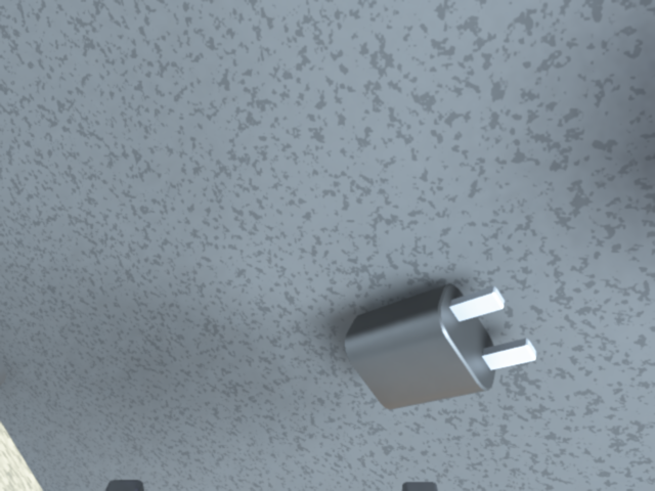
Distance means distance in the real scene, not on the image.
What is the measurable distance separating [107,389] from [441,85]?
27.8cm

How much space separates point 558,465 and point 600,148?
0.13 m

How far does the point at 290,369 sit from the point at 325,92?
0.439 ft

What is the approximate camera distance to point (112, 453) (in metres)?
0.37

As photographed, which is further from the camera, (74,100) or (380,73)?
(74,100)

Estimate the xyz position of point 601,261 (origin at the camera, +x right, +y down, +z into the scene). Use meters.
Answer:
(0.084, 0.005, 0.156)

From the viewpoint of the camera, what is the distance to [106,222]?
23.8cm

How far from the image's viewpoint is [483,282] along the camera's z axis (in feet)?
0.58

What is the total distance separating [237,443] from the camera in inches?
11.51

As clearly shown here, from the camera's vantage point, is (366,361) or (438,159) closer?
(438,159)

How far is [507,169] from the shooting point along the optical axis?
153mm

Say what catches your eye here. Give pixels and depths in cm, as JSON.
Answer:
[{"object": "charger", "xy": [431, 347], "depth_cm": 16.6}]

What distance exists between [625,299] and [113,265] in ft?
0.72

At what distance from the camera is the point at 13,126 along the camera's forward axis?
0.750 ft

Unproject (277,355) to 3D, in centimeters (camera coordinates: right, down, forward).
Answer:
(-2.3, 5.2, 23.9)

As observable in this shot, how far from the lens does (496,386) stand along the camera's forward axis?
197 millimetres

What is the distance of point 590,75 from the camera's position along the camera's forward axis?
0.13m

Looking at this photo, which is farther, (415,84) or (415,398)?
(415,398)
